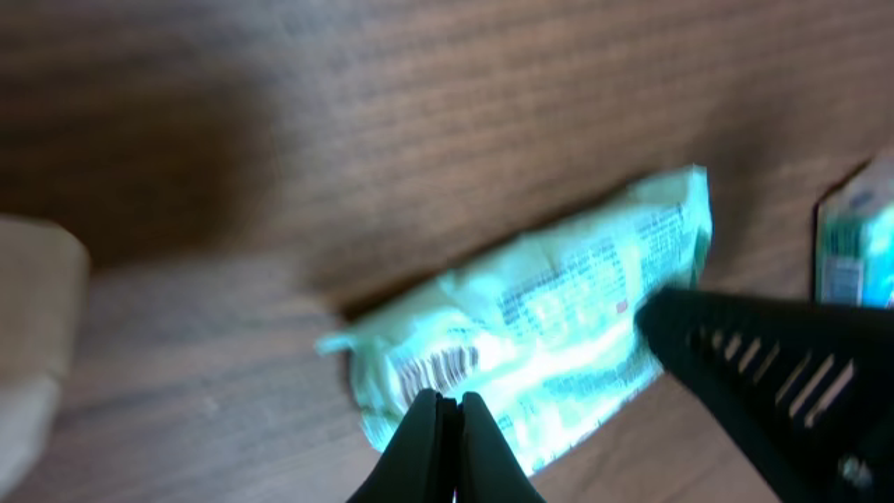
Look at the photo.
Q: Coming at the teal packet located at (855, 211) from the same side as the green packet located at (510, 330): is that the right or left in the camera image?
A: left
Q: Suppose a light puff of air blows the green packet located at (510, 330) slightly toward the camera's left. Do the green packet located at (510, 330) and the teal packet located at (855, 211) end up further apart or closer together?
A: further apart
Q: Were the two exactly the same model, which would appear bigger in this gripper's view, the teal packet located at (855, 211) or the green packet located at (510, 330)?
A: the green packet
